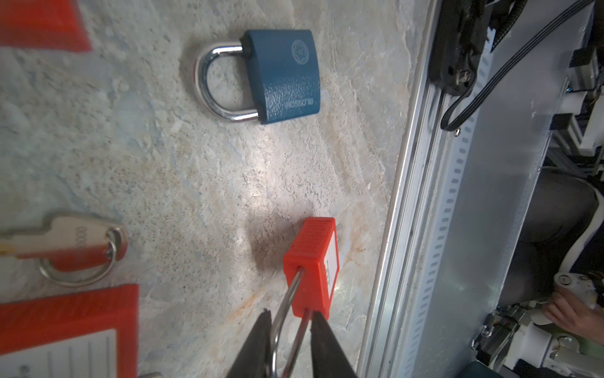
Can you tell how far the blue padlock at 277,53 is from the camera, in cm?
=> About 9.8 cm
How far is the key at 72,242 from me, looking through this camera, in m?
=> About 0.081 m
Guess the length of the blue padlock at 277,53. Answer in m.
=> About 0.061 m
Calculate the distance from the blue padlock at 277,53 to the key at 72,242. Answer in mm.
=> About 112 mm
